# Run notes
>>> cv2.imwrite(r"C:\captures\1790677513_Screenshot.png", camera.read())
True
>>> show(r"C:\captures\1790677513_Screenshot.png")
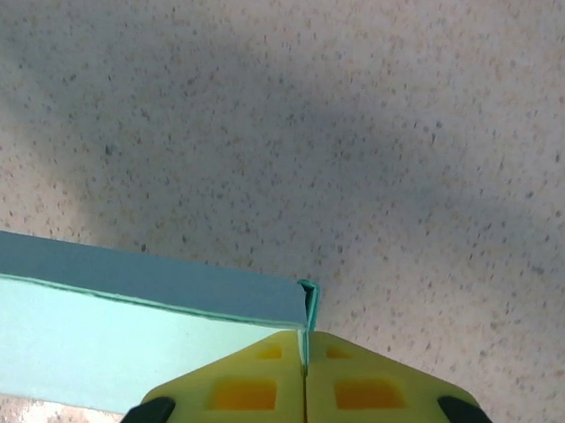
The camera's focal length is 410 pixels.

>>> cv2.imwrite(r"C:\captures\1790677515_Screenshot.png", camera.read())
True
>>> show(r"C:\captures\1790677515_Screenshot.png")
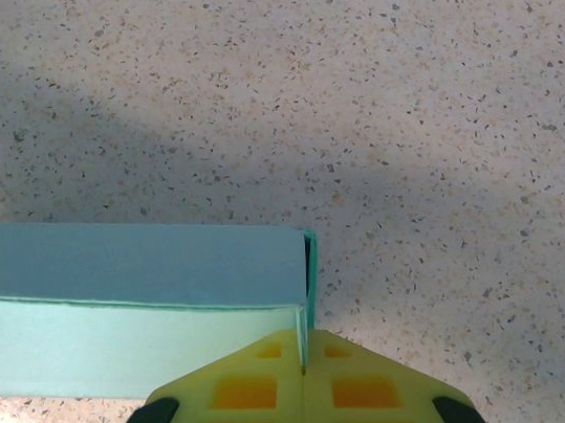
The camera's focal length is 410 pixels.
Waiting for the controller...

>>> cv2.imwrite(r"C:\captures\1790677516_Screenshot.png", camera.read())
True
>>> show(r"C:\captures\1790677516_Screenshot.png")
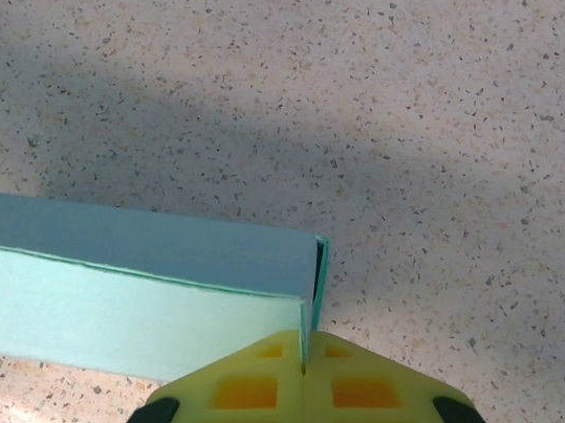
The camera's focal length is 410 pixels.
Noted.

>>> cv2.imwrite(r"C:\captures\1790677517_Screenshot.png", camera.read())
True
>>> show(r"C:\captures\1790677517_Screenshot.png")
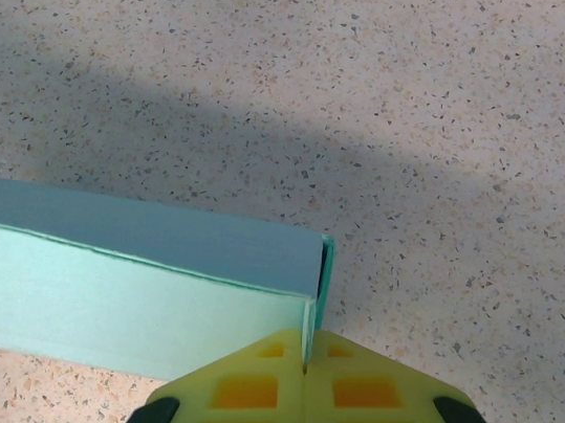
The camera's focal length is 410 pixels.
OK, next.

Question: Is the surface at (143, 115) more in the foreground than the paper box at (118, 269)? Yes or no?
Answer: No.

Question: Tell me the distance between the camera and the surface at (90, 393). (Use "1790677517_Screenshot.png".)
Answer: 193 mm.

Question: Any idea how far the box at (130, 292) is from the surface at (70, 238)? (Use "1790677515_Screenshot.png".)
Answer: 32 mm.

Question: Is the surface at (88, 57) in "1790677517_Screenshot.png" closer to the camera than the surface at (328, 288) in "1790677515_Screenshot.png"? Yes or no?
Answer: No.

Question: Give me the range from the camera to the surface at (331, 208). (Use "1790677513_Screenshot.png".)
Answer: 260 mm.

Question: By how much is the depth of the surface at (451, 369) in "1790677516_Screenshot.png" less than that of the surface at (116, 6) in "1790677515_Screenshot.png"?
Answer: 45 mm.

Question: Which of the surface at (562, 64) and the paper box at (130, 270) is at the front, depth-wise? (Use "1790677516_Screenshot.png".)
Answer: The paper box at (130, 270).

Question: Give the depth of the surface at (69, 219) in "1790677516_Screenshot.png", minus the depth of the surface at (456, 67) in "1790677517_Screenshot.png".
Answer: -127 mm.

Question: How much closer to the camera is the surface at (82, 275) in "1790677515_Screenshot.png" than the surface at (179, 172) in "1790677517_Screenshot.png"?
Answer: 121 mm.

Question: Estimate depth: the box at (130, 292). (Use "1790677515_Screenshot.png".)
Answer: 93 mm.

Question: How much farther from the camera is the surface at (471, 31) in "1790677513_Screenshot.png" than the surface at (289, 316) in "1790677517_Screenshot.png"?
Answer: 190 mm.

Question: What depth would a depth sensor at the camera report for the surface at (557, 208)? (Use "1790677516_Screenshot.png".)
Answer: 207 mm.

